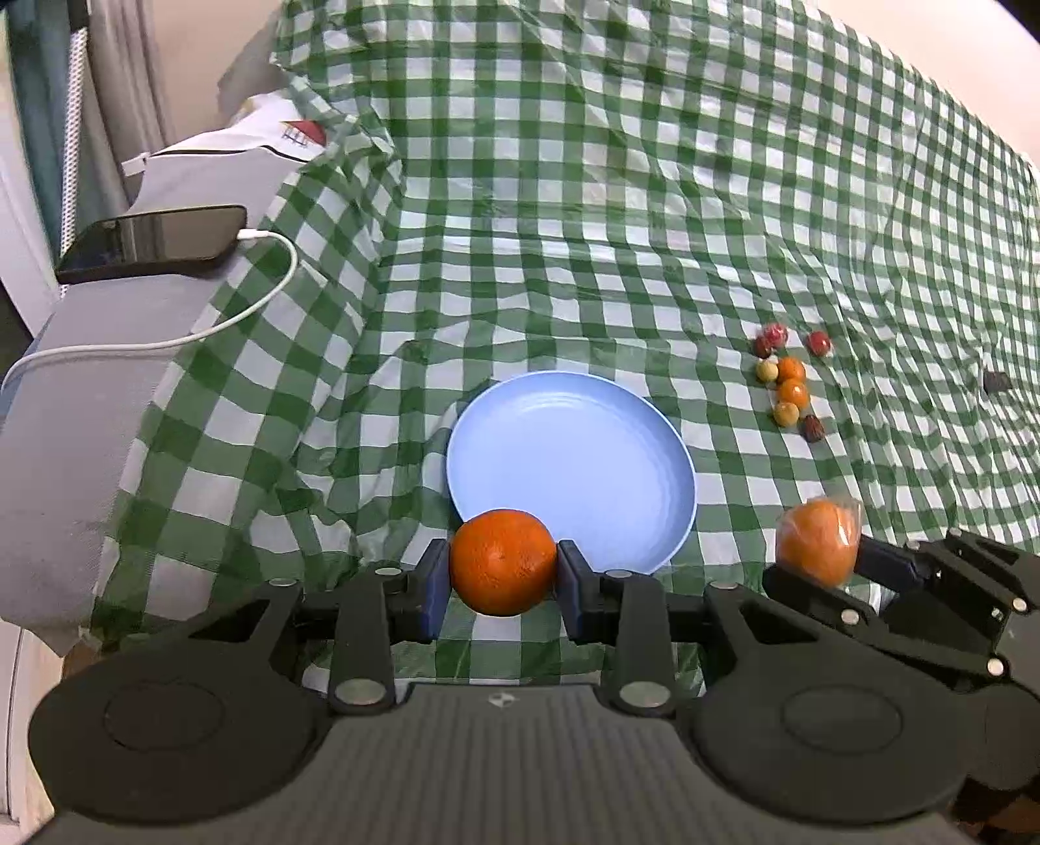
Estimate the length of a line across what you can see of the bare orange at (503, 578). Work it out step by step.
Actual span ≈ 3.3 cm
Edge pixels: (503, 509), (503, 616)
Apparent span = 616 - 509 = 107 px
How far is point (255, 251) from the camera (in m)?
0.32
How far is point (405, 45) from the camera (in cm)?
47.1
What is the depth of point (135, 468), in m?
0.20
